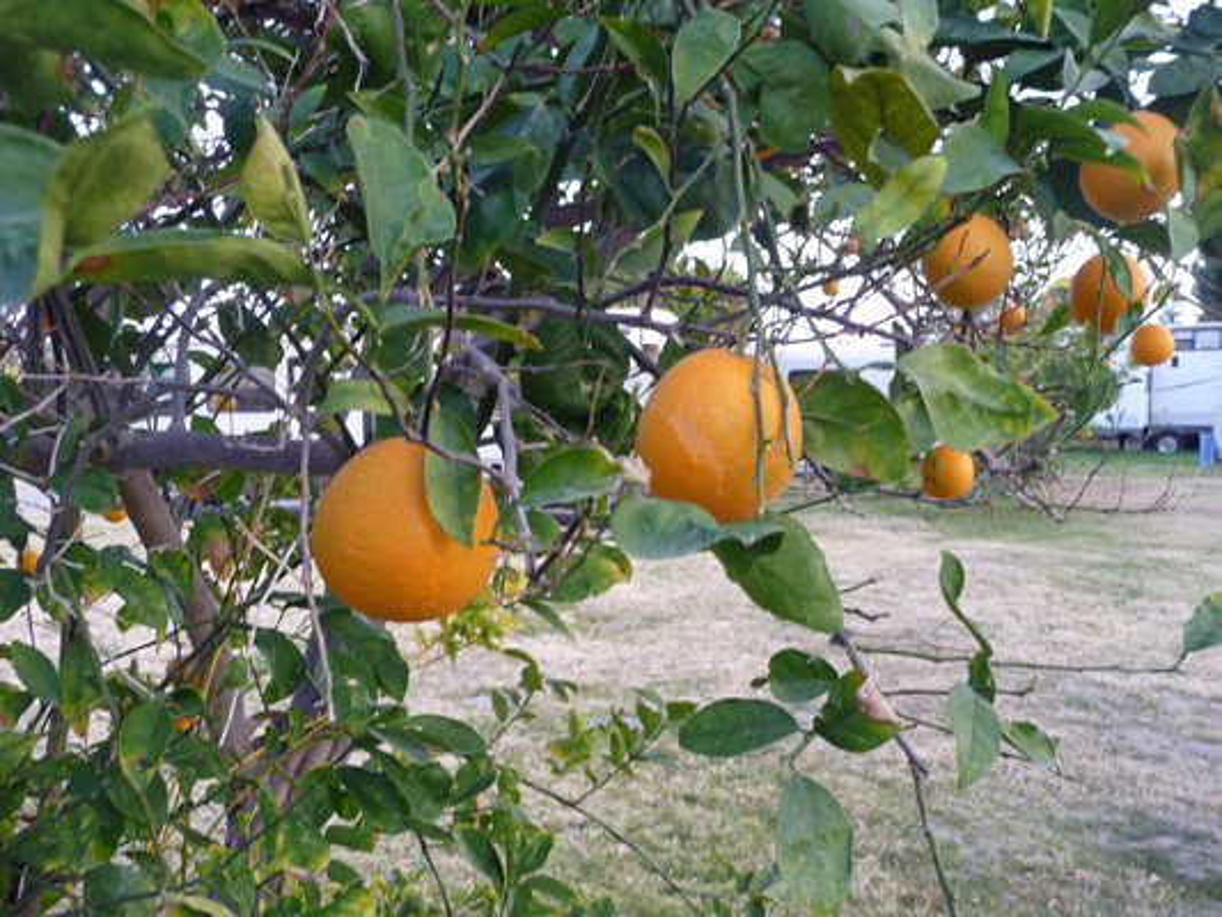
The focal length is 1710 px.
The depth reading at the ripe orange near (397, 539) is 771 millimetres.
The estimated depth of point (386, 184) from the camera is 646 millimetres.
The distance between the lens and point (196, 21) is 785 millimetres.
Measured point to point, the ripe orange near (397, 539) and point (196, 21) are 256 millimetres apart.
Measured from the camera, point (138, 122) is 458 millimetres away.
